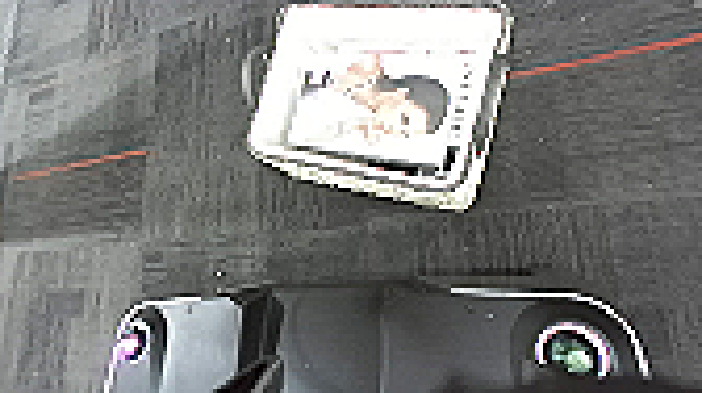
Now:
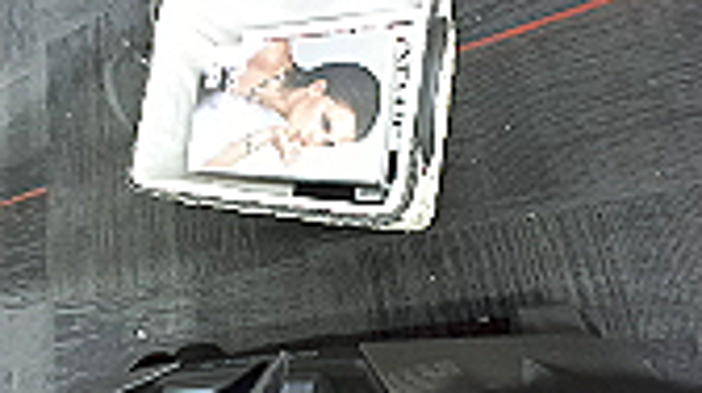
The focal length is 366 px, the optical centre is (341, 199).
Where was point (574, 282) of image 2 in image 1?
[577, 261]
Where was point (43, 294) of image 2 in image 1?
[136, 235]
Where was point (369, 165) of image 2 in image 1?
[434, 152]
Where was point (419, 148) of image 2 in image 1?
[475, 143]
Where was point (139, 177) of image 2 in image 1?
[256, 143]
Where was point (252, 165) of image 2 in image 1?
[343, 143]
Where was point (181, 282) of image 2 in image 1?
[258, 235]
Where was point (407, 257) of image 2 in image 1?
[448, 231]
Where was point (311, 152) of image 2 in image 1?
[389, 139]
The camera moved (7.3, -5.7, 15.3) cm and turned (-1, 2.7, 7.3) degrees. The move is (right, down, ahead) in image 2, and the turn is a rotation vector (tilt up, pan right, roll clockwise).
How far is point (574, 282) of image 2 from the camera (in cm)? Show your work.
Same point in image 1: (577, 261)
Lens distortion: small
With the camera's turn undone = (577, 261) rotated by (1, -2.7, -7.3) degrees = (558, 224)
Shift in y = 224 - 282 = -58 px
Pixels from centre = 224 - 199 = 25 px
Depth = (focal length · move down - pixels from centre · move ahead) / shift = (366 · (-5.7) - 25 · 15.3) / (-58) = (-2086.2 - 382.5) / (-58) = -2468.7 / (-58) = 42.6 cm
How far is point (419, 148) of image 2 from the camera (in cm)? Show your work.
Same point in image 1: (475, 143)
Lens distortion: small
With the camera's turn undone = (475, 143) rotated by (1, -2.7, -7.3) degrees = (448, 122)
Shift in x = 448 - 419 = 29 px
Pixels from centre = 448 - 341 = 107 px
Depth = (focal length · move right - pixels from centre · move ahead) / shift = (366 · 7.3 - 107 · 15.3) / 29 = (2671.8 - 1637.1) / 29 = 1034.7 / 29 = 35.7 cm
